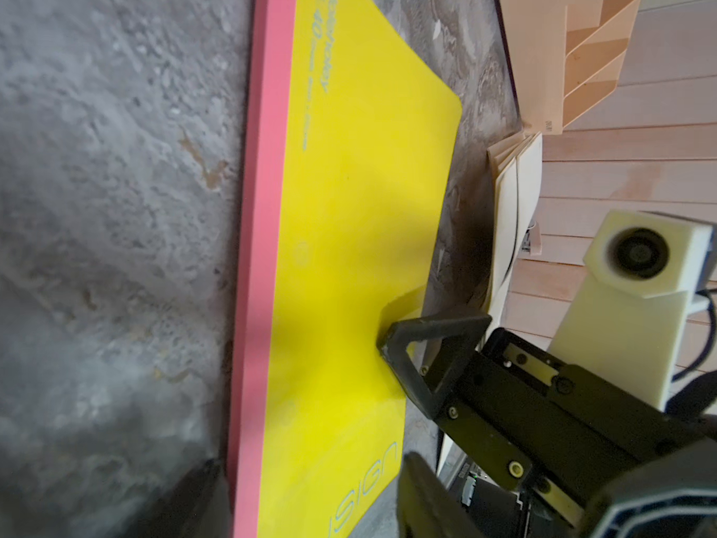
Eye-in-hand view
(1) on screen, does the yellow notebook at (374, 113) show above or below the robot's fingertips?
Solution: Above.
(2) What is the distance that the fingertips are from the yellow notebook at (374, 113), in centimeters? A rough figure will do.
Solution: 11 cm.
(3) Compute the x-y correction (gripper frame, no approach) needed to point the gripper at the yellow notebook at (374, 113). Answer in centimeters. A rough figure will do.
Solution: 2 cm right and 8 cm up.
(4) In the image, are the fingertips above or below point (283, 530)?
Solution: Above.
